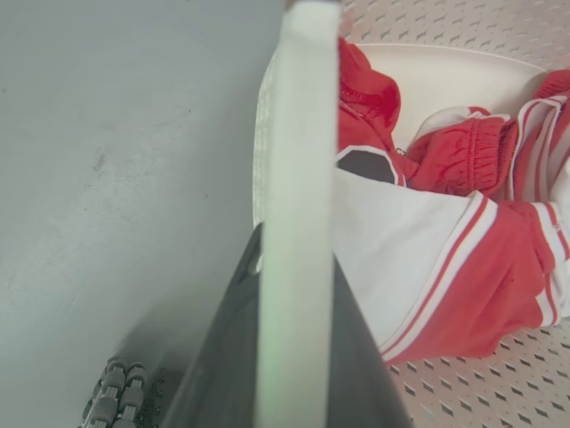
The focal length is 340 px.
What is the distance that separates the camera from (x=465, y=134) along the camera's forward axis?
0.745 feet

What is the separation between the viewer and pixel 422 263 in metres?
0.192

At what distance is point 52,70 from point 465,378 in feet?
1.099

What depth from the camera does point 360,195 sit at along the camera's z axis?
186 millimetres

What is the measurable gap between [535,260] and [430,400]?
0.112m

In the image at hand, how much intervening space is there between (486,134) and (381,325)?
0.485ft

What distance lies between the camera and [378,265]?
0.616ft

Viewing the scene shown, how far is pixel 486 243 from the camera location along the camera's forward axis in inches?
7.92

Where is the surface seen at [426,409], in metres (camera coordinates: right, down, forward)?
(0.084, 0.117, 0.201)

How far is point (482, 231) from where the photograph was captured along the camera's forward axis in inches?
7.83

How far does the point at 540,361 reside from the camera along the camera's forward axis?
0.764 feet

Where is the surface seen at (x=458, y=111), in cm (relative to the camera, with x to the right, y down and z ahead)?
(13.3, -7.9, 25.4)

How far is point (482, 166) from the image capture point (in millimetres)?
224

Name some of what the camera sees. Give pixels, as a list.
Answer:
- handle [299, 142]

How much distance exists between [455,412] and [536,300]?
0.354 ft

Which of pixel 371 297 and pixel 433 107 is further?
pixel 433 107
